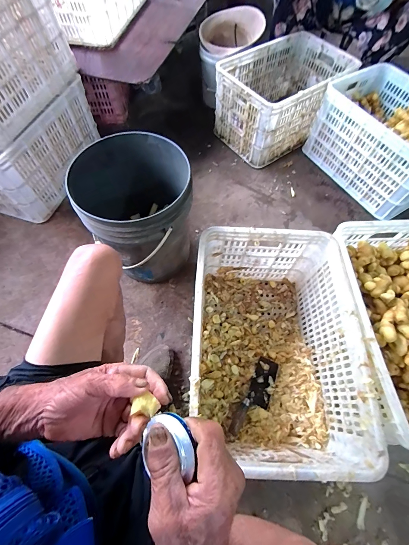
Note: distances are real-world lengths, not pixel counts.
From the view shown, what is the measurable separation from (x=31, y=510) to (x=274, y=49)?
63.39 inches

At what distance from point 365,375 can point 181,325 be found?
20.32 inches

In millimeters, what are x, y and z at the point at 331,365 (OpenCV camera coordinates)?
(320, 234, 636)

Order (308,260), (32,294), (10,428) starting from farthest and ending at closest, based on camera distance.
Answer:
(32,294) → (308,260) → (10,428)

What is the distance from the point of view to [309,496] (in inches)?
25.45

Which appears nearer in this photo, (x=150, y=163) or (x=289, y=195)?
(x=150, y=163)

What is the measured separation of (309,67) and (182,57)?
0.801 meters

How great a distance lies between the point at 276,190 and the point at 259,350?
711mm

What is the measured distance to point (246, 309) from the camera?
85.3 cm

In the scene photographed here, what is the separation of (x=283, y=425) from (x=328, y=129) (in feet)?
3.742

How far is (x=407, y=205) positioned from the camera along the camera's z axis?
1.001 meters

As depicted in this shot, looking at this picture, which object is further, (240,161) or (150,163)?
(240,161)

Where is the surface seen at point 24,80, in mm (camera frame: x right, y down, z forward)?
(-566, -604, 798)

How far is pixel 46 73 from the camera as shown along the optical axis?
36.11 inches

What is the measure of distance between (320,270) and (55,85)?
109.6 centimetres

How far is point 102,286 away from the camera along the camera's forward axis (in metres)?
0.478

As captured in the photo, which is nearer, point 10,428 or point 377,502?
point 10,428

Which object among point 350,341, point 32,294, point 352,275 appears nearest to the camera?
point 350,341

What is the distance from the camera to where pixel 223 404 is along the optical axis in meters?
0.711

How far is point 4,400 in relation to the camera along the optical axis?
0.281m

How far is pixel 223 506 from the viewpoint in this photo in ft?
0.646

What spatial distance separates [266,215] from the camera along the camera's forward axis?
1.048 m

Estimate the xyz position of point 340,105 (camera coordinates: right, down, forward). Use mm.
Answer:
(532, -656, 995)
